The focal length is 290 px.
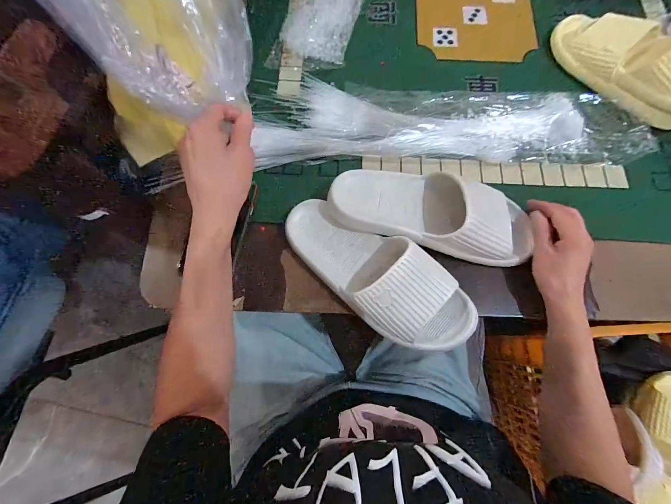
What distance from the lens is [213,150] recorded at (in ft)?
0.848

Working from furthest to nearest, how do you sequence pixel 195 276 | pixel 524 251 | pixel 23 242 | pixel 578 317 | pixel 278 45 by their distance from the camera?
1. pixel 278 45
2. pixel 23 242
3. pixel 524 251
4. pixel 578 317
5. pixel 195 276

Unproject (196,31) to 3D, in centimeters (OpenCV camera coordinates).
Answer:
(-17.1, -27.1, 35.2)

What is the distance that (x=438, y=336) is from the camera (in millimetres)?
352

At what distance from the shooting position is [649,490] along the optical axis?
19.97 inches

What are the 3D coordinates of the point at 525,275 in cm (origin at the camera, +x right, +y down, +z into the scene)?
(25.5, 3.1, 38.3)

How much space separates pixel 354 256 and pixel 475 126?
0.916ft

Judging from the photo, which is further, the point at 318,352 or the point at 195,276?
the point at 318,352

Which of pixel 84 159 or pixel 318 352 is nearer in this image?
pixel 84 159

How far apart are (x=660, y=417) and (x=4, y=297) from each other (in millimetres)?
1101

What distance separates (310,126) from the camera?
45.9cm

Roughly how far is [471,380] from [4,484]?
112.2 centimetres

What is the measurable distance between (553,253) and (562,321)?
8.4cm

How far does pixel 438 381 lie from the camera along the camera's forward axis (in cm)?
43.8

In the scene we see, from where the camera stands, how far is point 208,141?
0.257 m

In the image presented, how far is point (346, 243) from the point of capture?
0.392 m

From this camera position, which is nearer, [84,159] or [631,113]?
[84,159]

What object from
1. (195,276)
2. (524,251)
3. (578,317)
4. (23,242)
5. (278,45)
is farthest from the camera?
(278,45)

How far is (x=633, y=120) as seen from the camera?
434mm

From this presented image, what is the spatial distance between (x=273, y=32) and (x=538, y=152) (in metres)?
0.484

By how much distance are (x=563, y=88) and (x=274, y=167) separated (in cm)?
49.0

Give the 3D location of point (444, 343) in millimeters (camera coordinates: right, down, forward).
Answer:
(133, 112, 349)

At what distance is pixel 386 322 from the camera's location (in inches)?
13.79
